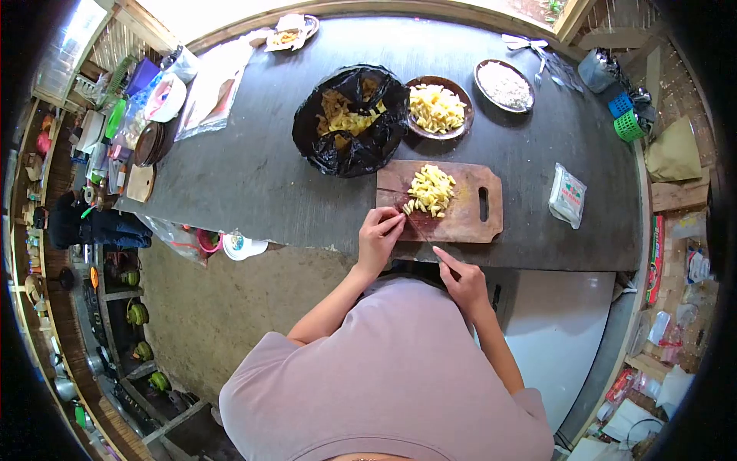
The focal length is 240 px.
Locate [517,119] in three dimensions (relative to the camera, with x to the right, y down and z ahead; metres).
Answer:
(0.416, -0.282, 0.504)

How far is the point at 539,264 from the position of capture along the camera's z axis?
486 mm

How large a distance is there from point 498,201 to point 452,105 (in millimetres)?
254

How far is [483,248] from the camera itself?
498mm

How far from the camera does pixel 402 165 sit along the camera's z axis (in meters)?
0.52

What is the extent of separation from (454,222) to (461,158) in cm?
15.5

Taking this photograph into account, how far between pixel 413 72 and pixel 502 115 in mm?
267

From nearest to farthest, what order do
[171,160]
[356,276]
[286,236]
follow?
[356,276], [286,236], [171,160]

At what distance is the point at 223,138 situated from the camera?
1.955 ft

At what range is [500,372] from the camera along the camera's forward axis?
312mm

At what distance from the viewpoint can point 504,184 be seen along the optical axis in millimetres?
495

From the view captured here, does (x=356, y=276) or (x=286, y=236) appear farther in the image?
(x=286, y=236)

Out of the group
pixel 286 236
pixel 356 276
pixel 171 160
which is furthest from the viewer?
pixel 171 160

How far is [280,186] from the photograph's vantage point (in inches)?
22.35

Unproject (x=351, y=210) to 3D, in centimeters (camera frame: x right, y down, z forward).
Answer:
(-3.2, -2.6, 53.8)

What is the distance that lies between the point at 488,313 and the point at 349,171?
16.40 inches

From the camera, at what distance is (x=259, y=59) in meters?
0.60

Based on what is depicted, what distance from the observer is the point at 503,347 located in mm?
353

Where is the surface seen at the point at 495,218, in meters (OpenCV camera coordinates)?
(0.296, -0.008, 0.480)

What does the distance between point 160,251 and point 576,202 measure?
294.8 cm

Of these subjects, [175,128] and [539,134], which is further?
[175,128]

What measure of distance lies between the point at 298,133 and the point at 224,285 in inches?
62.37

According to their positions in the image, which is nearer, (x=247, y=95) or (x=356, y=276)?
(x=356, y=276)
